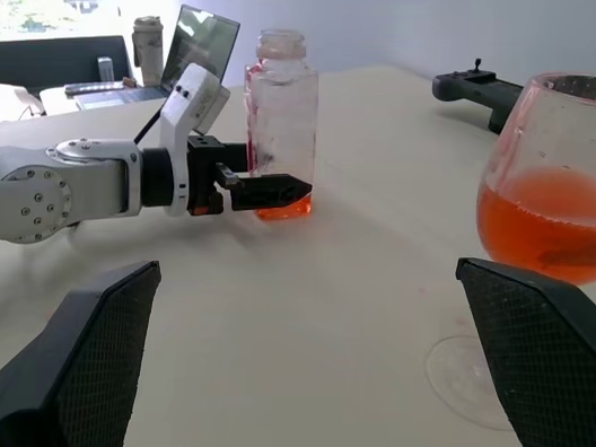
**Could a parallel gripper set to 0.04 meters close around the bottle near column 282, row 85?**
No.

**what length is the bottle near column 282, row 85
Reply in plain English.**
It's 0.117 meters long.

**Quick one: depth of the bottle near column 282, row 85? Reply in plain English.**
Around 0.356 meters.

